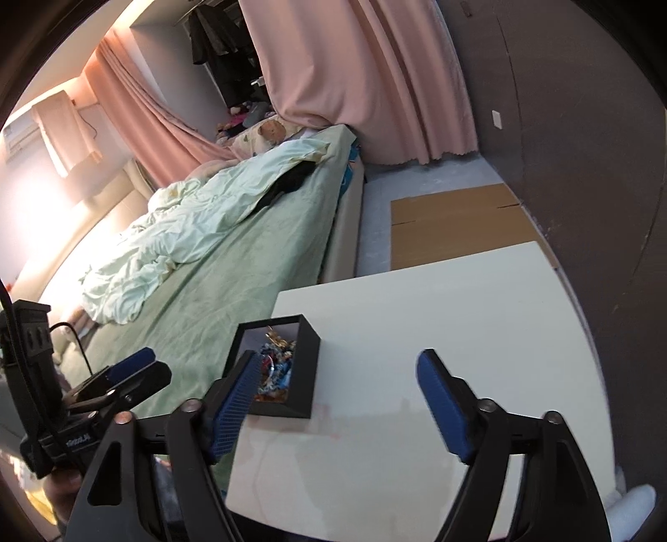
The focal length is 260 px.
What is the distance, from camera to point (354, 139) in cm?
134.7

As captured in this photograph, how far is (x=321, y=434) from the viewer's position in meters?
0.253

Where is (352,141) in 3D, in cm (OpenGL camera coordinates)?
(9.1, 84.4, -132.4)

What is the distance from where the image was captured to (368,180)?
1.638 m

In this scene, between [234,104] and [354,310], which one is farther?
[234,104]

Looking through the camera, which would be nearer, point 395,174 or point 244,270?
point 244,270

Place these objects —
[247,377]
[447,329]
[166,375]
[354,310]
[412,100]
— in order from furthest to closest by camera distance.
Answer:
1. [412,100]
2. [354,310]
3. [447,329]
4. [166,375]
5. [247,377]

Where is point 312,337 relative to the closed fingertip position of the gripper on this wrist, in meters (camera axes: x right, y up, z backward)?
(-0.032, -0.028, -0.192)

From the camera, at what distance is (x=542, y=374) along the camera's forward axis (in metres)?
0.194

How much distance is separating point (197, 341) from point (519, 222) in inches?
48.07

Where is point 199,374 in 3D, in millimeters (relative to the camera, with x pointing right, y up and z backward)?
(-234, -148, -374)

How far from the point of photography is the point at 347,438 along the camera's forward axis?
0.240 metres

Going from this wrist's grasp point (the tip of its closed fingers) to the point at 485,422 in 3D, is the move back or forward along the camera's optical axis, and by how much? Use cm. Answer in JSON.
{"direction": "back", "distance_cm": 6.6}

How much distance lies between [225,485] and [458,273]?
16.87 inches

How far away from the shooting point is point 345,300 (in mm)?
376

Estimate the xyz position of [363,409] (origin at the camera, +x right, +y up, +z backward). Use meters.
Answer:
(0.029, -0.134, -0.258)

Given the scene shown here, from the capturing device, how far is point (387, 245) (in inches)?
43.98

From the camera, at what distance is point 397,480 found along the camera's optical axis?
190 mm

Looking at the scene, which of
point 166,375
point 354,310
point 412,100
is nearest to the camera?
point 166,375

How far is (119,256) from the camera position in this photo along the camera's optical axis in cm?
92.0

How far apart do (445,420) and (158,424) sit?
0.102m

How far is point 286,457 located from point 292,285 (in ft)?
1.094

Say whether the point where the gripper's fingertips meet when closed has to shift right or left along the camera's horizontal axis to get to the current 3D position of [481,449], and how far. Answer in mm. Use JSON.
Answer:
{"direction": "right", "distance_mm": 39}

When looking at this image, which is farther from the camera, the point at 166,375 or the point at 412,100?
the point at 412,100

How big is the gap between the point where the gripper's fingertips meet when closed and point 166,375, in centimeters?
12.1

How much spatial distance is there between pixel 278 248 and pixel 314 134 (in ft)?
3.673

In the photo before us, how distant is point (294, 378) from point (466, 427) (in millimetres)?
218
